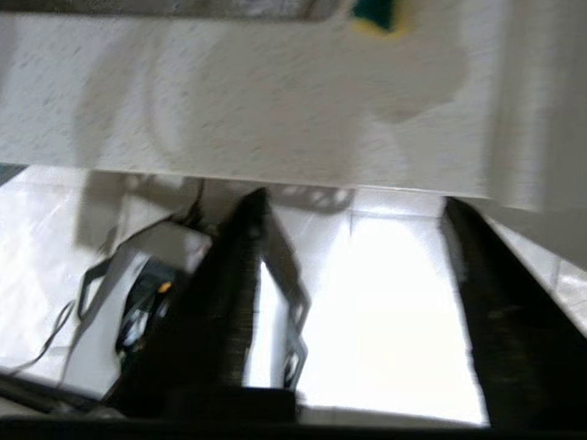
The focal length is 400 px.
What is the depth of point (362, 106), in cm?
25.1
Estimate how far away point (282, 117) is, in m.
0.26
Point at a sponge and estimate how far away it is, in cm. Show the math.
Pixel: (374, 22)
Edges: (353, 18), (402, 18)
Span in the image = 402 - 353 = 49 px
Actual span ≈ 3.1 cm
Distance from the camera = focal length * actual span / span in the image = 400 * 3.1 / 49 = 25.3 cm
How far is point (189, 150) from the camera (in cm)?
26.7
